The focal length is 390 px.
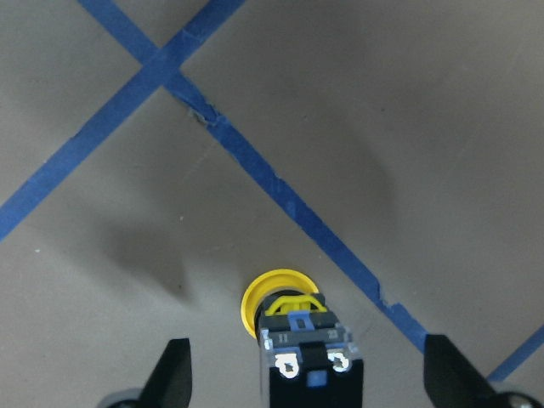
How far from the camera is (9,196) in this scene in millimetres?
167

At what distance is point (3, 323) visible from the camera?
176mm

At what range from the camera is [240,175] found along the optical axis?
18.0cm

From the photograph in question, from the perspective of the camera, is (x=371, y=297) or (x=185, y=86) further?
(x=371, y=297)

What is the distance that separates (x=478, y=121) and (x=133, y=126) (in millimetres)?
161

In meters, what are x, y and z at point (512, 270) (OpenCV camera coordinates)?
(0.127, 0.035, 0.210)

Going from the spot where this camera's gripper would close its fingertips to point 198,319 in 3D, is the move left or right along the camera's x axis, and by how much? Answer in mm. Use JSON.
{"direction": "left", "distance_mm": 49}

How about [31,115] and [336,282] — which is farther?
[336,282]

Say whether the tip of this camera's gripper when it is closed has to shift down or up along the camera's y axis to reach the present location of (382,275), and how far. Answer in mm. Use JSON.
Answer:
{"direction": "up", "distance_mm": 22}

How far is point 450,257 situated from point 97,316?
17.5 centimetres

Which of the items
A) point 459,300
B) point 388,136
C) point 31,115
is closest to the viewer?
point 31,115

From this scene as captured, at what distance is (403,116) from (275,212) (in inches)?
2.97

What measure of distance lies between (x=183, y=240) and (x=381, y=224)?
9.6cm

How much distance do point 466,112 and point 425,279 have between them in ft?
0.279

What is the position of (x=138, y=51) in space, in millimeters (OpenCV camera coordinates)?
(-56, -64, 164)

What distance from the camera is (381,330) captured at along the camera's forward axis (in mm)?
205

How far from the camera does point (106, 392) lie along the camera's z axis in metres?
0.189

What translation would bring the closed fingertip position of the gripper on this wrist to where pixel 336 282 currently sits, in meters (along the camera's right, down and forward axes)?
(0.018, -0.019, 0.036)

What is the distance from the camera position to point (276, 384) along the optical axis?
0.381ft

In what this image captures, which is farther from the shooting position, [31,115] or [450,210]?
[450,210]

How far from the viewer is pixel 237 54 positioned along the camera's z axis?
17.0 centimetres

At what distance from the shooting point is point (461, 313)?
0.210 m

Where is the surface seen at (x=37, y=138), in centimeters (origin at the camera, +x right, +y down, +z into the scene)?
(-9.9, -2.8, 16.4)

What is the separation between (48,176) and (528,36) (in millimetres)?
229

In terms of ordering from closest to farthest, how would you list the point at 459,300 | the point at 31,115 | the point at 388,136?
1. the point at 31,115
2. the point at 388,136
3. the point at 459,300

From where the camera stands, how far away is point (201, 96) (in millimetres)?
171

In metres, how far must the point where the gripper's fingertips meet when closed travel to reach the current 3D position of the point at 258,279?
0.040
